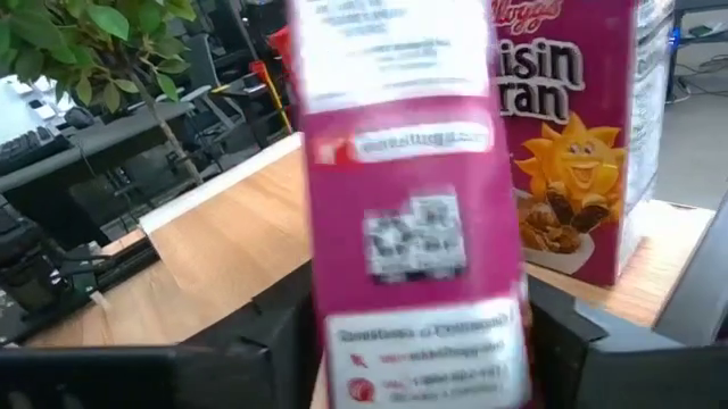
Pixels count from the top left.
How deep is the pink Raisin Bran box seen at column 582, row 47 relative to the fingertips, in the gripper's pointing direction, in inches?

0.8 in

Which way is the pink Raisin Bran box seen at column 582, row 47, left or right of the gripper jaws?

Right

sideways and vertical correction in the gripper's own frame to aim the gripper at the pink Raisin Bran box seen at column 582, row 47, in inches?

Right: 2.0 in, up: 2.4 in

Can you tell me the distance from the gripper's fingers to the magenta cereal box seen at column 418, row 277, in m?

0.047 m

